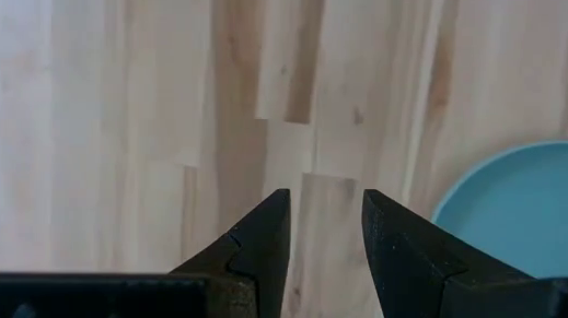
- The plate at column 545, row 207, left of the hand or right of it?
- right
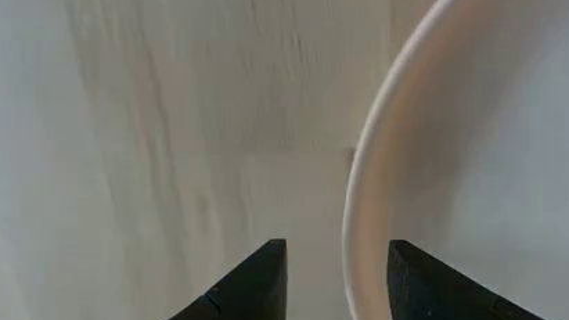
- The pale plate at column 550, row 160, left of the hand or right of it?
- right
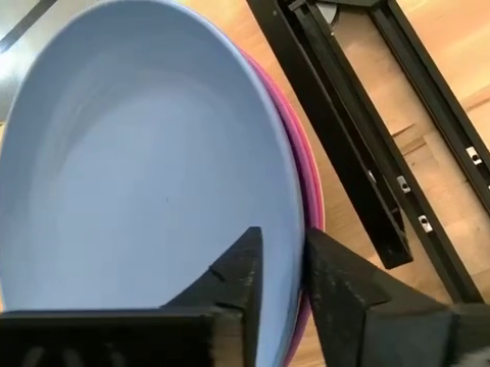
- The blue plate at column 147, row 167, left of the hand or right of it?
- left
